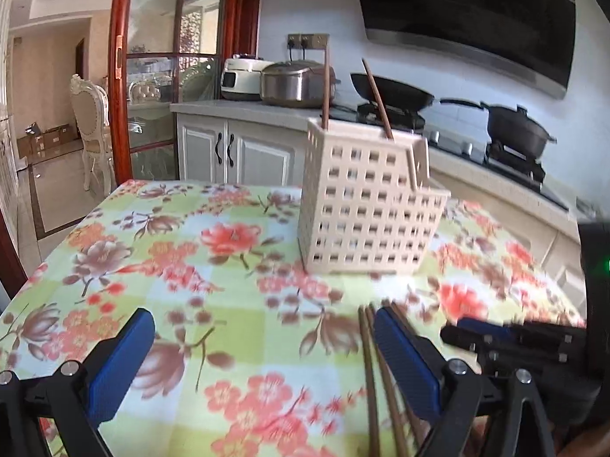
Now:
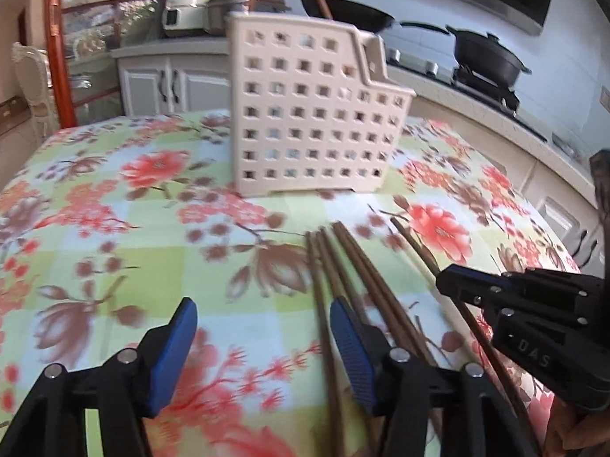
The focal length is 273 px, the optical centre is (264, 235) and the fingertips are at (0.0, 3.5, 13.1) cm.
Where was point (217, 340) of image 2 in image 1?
[292, 382]
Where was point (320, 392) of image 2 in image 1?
[365, 423]
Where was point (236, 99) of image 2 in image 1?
[316, 199]
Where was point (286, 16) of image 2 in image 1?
[358, 132]
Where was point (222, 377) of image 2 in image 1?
[295, 409]
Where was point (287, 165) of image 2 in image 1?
[348, 252]
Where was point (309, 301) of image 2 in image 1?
[360, 359]
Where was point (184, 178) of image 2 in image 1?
[258, 251]
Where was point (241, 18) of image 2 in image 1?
[326, 135]
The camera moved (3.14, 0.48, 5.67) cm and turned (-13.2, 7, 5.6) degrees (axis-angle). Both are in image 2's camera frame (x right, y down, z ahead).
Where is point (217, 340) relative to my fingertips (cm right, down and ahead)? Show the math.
Match in image 1: (292, 382)
Lens distortion: too large to triangulate
Depth by eye ≈ 14.1 cm
Right of the camera ≈ -2.6 cm
Down from the camera ≈ 5.8 cm
From the fingertips = (right, down, depth) - fingertips = (-2.6, 5.8, 14.1) - (0.0, 3.5, 13.1) = (-2.6, 2.3, 1.0) cm
Is that point where the fingertips would close? no
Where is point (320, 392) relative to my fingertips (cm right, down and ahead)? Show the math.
Match in image 1: (365, 423)
Lens distortion: too large to triangulate
Depth by eye ≈ 12.2 cm
Right of the camera ≈ 2.9 cm
Down from the camera ≈ 8.2 cm
From the fingertips = (right, down, depth) - fingertips = (2.9, 8.2, 12.2) - (0.0, 3.5, 13.1) = (2.9, 4.7, -0.9) cm
Is that point where the fingertips would close? no
